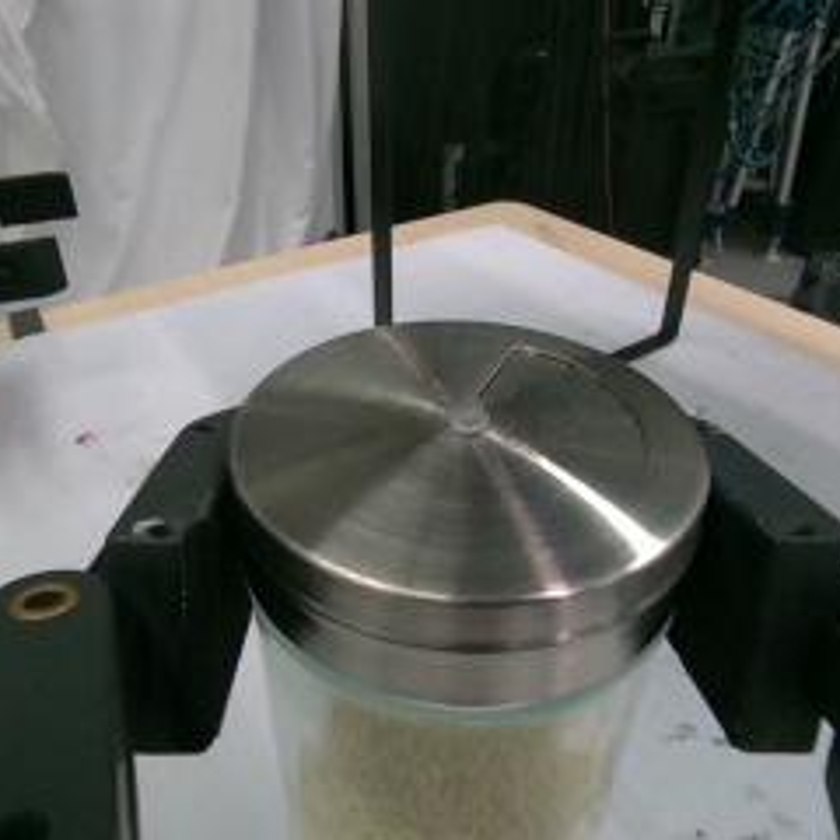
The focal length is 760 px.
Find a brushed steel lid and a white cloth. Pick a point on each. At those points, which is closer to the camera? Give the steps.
Brushed steel lid: pixel (470, 467), depth ≈ 8.1 cm
White cloth: pixel (166, 96), depth ≈ 156.3 cm
Depths: 8.1 < 156.3
Closer to the camera: brushed steel lid
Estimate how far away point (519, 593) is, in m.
0.067
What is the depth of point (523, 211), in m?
0.697
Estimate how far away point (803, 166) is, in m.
2.167
